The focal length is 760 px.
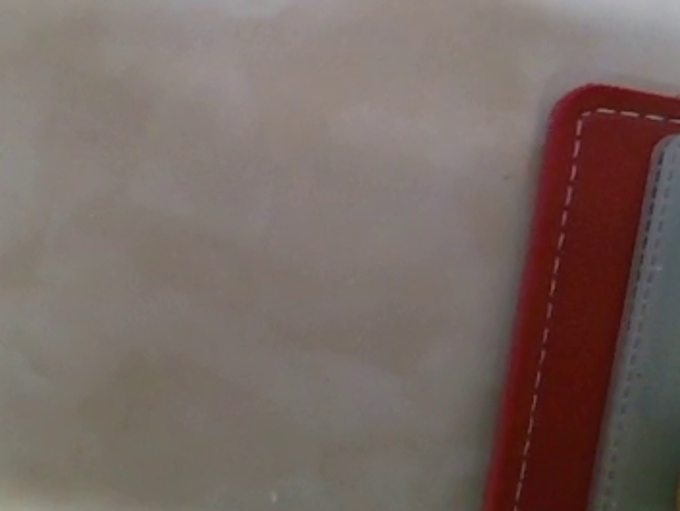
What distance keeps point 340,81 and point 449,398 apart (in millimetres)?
45

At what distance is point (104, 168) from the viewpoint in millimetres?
99

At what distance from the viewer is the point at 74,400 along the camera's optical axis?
0.106m

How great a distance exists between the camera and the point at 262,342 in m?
0.104

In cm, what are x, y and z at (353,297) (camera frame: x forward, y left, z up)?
(10.2, -0.2, -0.6)

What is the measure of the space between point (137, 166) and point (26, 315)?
0.086 feet

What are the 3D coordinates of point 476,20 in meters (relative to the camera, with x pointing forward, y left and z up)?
(0.095, -0.017, 0.030)

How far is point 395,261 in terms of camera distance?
0.101m

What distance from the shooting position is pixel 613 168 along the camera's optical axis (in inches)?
3.87

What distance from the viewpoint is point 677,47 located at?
0.314 ft

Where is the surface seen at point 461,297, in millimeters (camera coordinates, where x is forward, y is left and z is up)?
(102, -16, -5)

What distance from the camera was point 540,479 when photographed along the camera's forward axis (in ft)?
0.350

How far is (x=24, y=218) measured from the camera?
0.330 ft

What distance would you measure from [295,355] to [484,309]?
0.026 metres

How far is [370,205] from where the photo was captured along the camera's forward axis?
3.94 inches

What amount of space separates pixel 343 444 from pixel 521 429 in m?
0.024

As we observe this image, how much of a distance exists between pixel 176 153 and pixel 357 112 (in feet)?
0.080

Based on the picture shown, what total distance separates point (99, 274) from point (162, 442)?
2.5cm
